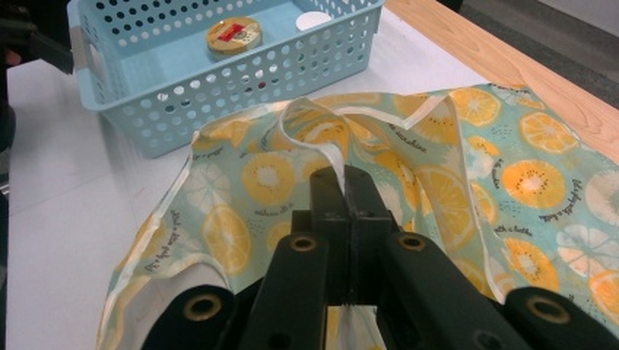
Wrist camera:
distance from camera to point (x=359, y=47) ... 343mm
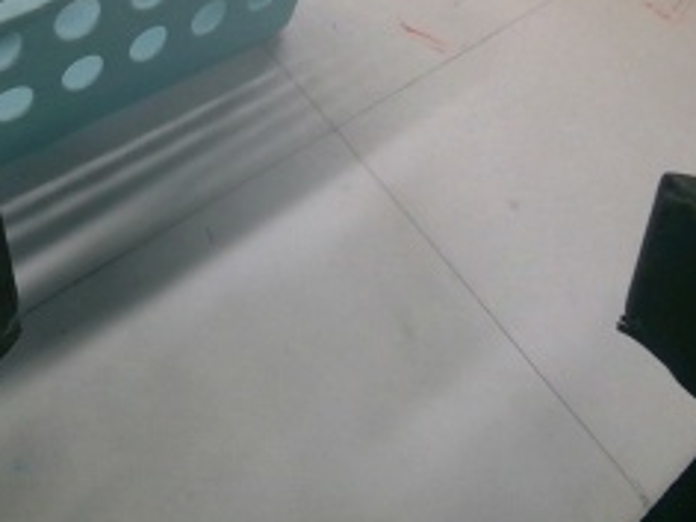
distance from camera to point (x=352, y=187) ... 152mm
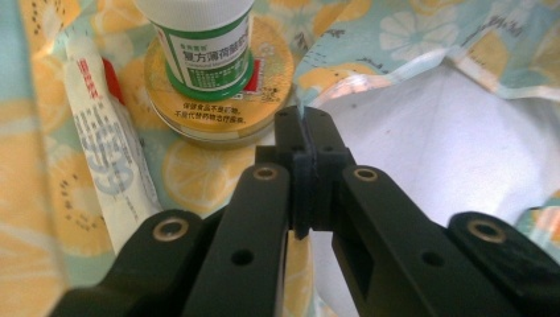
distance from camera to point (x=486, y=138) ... 167mm
